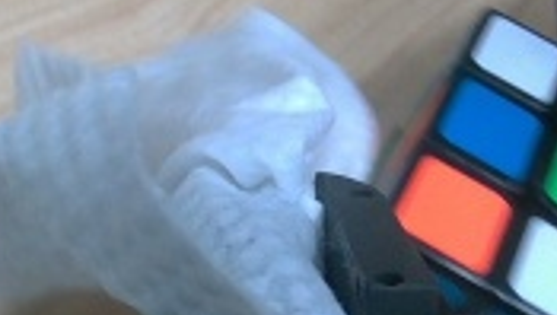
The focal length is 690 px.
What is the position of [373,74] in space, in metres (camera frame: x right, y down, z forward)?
(0.025, -0.022, 0.191)

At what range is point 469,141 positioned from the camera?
0.358 ft

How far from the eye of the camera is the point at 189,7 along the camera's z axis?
187 millimetres

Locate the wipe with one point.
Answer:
(189, 195)

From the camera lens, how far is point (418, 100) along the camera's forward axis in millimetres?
190

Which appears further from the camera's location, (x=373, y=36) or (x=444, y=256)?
(x=373, y=36)

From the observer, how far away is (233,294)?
71mm

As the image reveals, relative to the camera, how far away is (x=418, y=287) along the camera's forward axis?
0.238ft

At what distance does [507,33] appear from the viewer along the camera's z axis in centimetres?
12.4

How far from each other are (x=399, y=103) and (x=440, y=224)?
0.302 ft

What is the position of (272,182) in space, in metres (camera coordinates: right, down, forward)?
(-0.001, 0.003, 0.082)

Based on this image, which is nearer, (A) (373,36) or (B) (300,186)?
(B) (300,186)

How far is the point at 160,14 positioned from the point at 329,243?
118 mm

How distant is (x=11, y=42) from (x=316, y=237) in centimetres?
11.5

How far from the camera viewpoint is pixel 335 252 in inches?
3.13

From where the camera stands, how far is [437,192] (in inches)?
4.05
